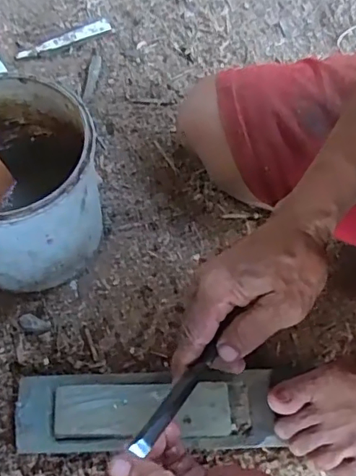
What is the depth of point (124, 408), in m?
0.534
